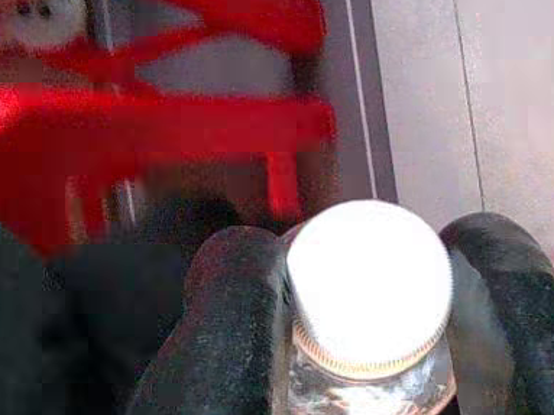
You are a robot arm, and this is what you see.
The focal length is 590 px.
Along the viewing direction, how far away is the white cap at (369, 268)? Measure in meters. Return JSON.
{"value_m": 0.090}
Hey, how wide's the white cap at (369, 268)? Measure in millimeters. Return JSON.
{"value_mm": 24}
